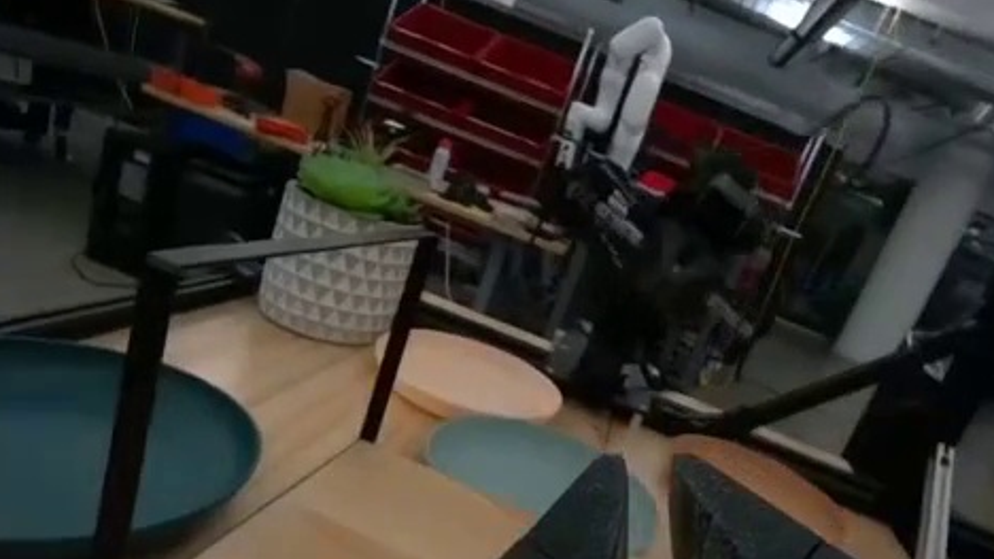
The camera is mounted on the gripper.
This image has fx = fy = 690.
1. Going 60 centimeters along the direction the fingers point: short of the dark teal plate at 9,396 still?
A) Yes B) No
B
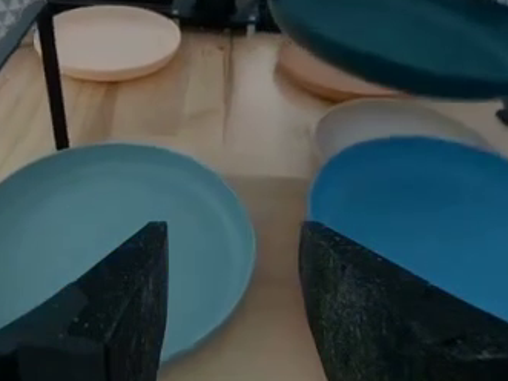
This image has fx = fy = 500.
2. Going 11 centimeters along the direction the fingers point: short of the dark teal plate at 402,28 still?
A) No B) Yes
B
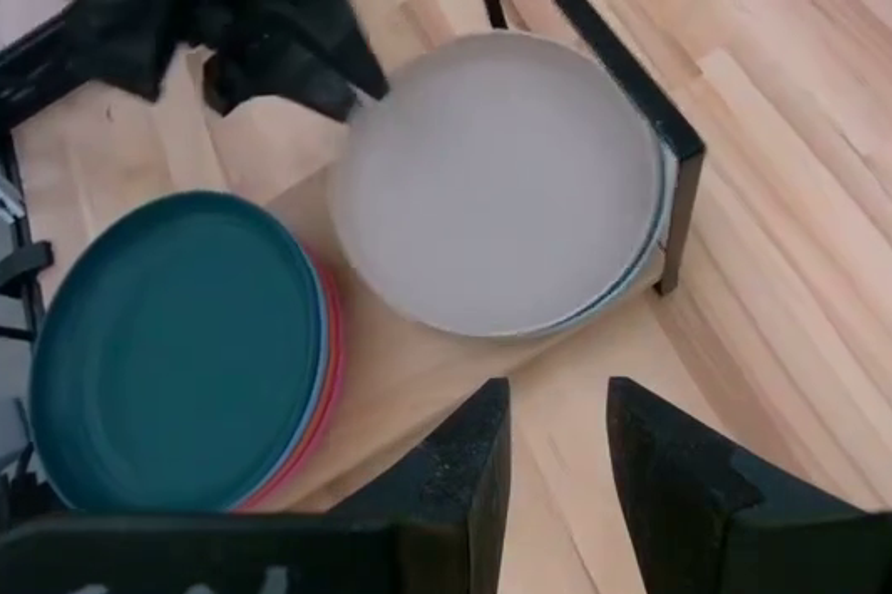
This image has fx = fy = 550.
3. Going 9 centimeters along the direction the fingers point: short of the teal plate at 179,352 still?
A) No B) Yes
B
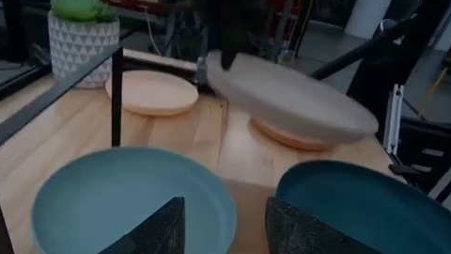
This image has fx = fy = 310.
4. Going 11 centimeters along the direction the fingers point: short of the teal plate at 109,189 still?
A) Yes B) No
A
